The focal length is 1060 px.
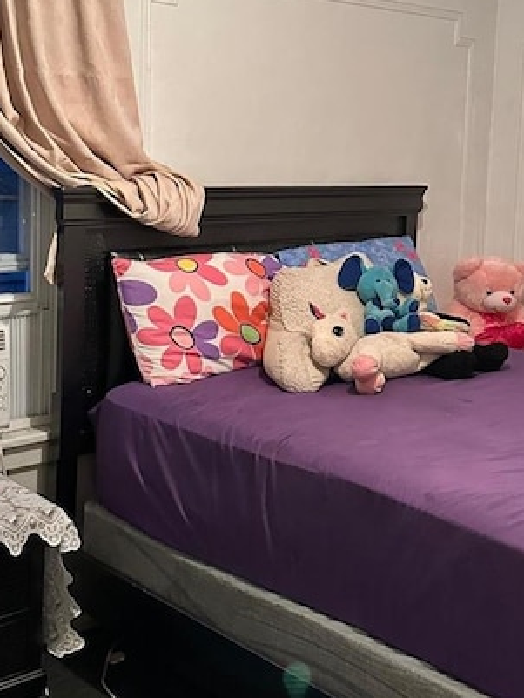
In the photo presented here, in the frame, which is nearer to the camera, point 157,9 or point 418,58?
point 157,9

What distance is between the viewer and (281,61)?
385cm

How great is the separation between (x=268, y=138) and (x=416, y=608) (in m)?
2.05

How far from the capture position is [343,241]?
4078mm

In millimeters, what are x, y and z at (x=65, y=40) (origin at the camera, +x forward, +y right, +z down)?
(3180, -586, -922)

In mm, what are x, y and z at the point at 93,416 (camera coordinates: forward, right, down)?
(3341, -508, 201)

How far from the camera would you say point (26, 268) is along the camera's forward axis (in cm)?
340

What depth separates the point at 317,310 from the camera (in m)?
3.31

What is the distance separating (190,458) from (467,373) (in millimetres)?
1007

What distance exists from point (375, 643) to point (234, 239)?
1.69 meters

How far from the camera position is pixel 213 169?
12.3 ft

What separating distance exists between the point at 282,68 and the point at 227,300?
38.9 inches

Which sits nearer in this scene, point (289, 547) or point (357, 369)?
point (289, 547)

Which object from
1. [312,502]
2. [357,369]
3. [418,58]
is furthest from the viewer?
[418,58]

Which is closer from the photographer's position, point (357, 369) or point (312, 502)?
point (312, 502)

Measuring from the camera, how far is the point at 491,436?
2.79 metres

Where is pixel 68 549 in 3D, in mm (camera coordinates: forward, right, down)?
(2859, -489, 507)

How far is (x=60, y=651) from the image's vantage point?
2.95m

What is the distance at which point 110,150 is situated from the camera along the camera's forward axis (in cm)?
332

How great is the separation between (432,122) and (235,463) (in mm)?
2182

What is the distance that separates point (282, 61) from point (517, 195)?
1.36 meters

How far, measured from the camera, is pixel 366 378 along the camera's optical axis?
317 cm

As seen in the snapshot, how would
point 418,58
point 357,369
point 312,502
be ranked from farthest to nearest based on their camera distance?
point 418,58
point 357,369
point 312,502
